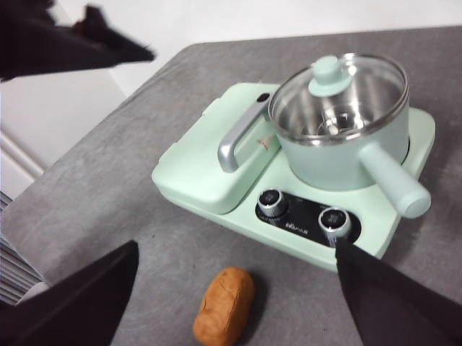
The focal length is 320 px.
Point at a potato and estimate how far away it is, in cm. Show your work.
Position in the image: (220, 321)
Edges: (202, 299), (247, 316)
Apparent span = sqrt((247 - 202)^2 + (316 - 299)^2) = 48 px
Physical span: about 5.6 cm
Distance = focal length * physical span / apparent span = 320 * 5.6 / 48 = 37.3 cm
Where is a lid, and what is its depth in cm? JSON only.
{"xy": [343, 97], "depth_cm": 39.4}
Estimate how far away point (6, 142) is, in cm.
126.3
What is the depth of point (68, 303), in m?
0.080
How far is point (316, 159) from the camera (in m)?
0.371
